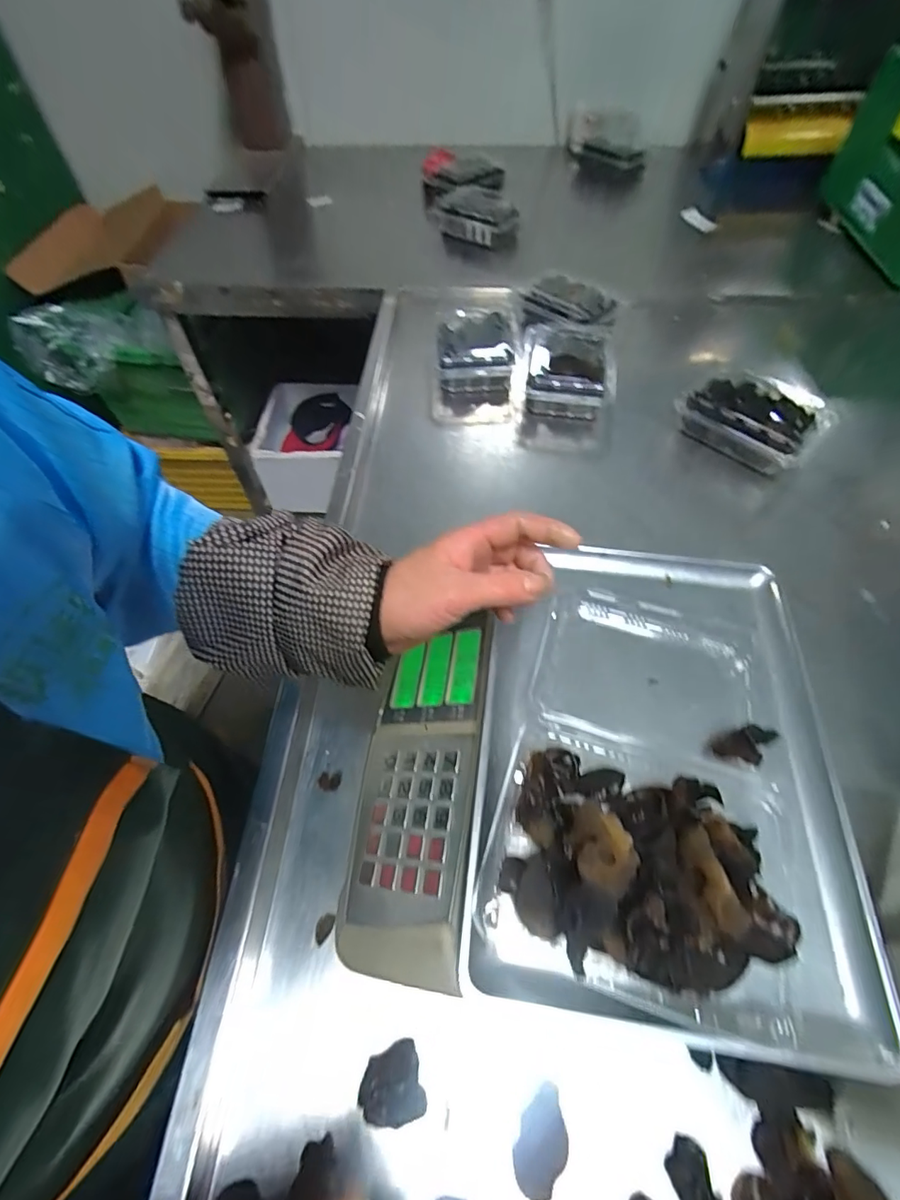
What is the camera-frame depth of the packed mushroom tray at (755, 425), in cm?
69.3
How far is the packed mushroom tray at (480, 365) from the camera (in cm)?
83.2
